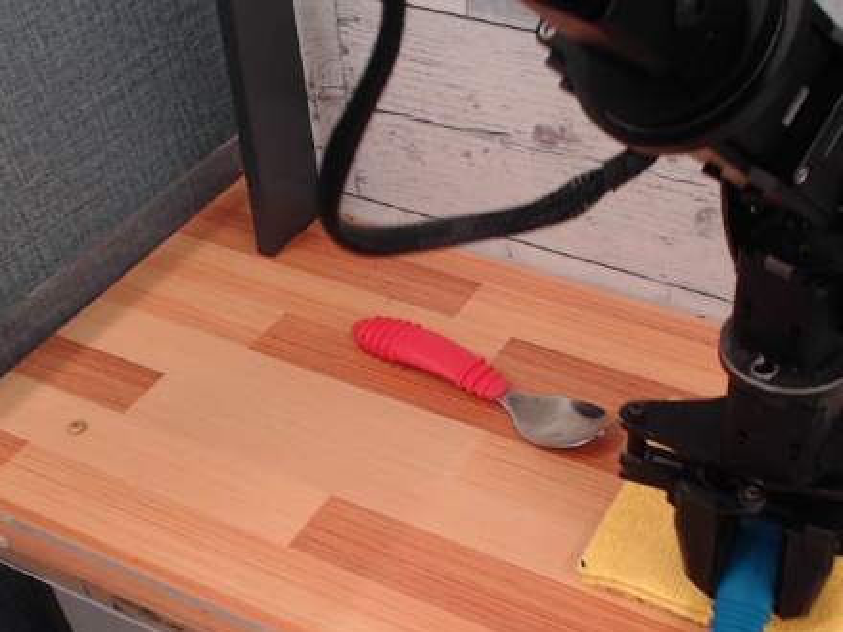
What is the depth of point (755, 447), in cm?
35.0
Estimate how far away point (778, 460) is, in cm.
35.0
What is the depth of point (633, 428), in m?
0.375
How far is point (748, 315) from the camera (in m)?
0.321
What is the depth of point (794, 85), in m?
0.240
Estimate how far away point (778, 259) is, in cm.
30.2
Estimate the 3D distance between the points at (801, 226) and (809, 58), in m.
0.077
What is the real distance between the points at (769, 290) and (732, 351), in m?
0.025
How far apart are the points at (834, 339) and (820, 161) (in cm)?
7.3
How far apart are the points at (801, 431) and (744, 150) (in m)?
0.117
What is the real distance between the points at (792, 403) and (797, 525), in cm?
6.8
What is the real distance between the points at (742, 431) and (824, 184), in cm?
10.3
